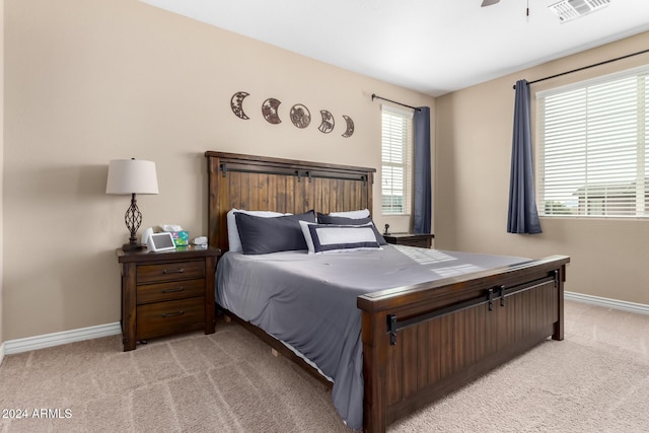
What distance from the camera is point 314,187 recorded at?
374cm

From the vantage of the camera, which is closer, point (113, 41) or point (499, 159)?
point (113, 41)

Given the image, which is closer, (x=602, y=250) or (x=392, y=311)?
(x=392, y=311)

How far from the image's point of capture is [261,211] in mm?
3311

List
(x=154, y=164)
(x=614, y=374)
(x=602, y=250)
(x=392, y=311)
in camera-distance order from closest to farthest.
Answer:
(x=392, y=311) → (x=614, y=374) → (x=154, y=164) → (x=602, y=250)

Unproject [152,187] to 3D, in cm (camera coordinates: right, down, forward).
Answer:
(-129, -22, 255)

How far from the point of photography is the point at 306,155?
12.5 feet

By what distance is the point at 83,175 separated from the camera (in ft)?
8.49

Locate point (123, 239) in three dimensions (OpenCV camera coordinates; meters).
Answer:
(-1.63, 0.19, 2.76)

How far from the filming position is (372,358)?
1386 millimetres

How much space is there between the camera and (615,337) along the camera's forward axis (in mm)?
2635

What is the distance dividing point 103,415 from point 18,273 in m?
1.43

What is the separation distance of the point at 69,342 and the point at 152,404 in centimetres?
131

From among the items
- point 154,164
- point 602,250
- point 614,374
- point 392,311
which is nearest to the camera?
point 392,311

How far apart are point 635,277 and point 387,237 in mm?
2402

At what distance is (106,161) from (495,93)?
4.40 metres

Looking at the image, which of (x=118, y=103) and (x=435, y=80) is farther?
(x=435, y=80)

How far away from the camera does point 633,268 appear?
331 centimetres

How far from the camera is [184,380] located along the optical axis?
1969mm

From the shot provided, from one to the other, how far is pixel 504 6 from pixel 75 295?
13.5 ft

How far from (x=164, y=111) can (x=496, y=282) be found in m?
2.86

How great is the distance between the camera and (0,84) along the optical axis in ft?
7.53

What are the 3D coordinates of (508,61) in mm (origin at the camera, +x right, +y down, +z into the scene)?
(2088, -1760, 3863)
